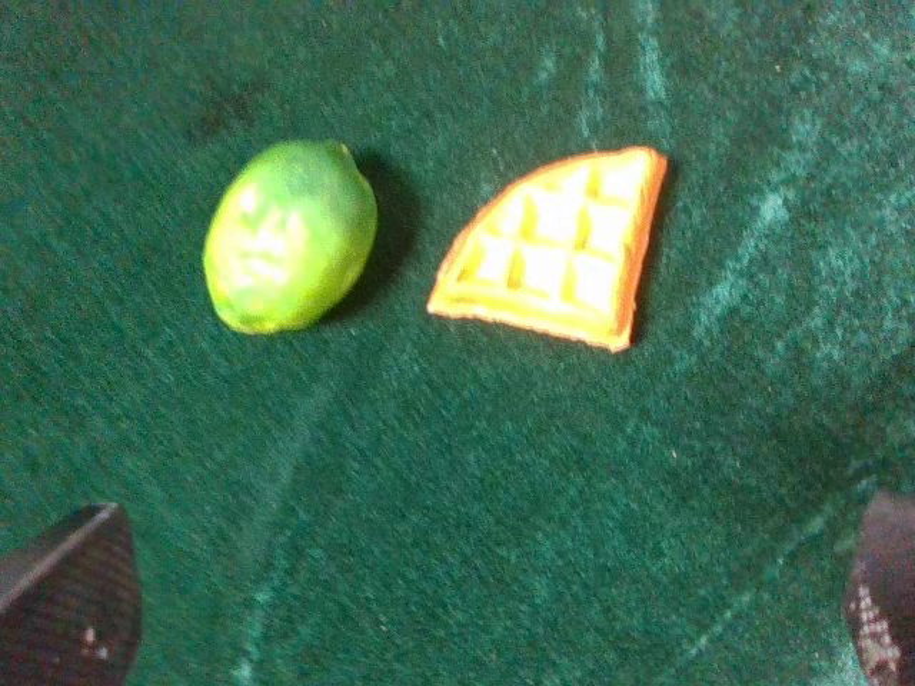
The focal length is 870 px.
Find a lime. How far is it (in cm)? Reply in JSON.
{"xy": [290, 236], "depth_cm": 34.4}
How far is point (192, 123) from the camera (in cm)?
41.6
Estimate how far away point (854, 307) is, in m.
0.367
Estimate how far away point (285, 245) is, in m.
0.344
